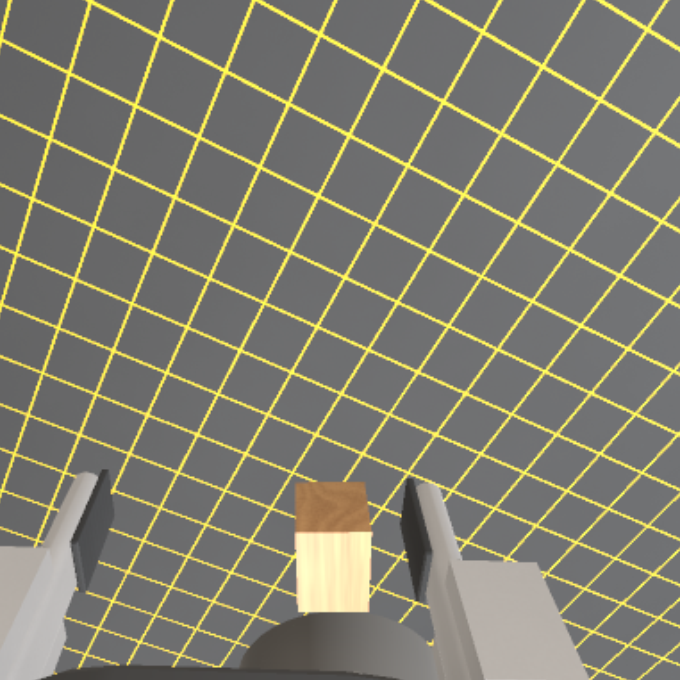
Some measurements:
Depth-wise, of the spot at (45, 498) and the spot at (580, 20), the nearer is the spot at (580, 20).
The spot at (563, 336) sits 9.3 in from the camera.
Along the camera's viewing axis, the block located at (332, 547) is 9.3 in out.
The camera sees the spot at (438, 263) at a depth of 8.7 in.
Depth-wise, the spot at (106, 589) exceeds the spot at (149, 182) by 3.2 in.
